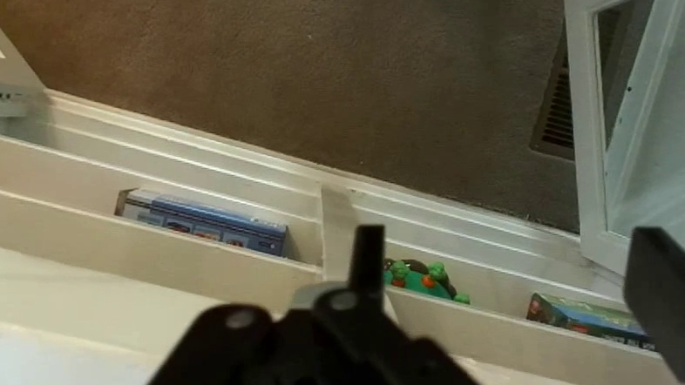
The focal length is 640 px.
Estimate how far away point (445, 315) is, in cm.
58.4
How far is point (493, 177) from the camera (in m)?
1.272
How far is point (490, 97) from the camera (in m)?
1.247
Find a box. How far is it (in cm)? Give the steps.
Position in the image: (157, 209)
Opposite edges: (117, 199), (285, 241)
Size in the image = √((285 - 117)² + (241 - 199)²) = 173 px
Physical size ≈ 20.2 cm
Depth = focal length × physical size / size in the image = 640 × 20.2 / 173 = 74.7 cm
